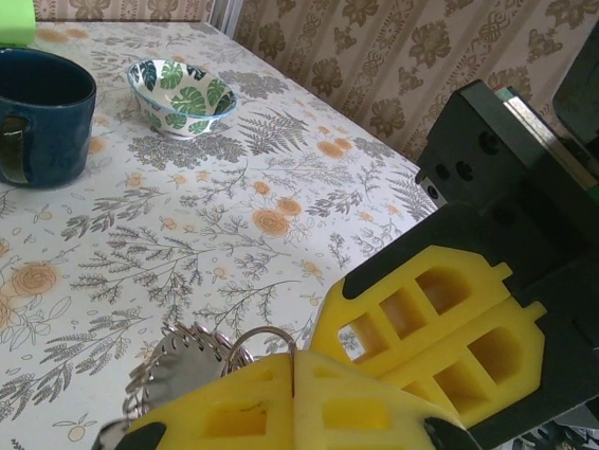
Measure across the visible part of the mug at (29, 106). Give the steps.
Real size ~ 11.5 cm
Opposite edges: (29, 49), (29, 186)
Size in pixels = 186 - 49 = 137 px
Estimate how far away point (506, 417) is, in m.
0.091
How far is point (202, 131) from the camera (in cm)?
46.6
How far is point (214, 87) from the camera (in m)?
0.510
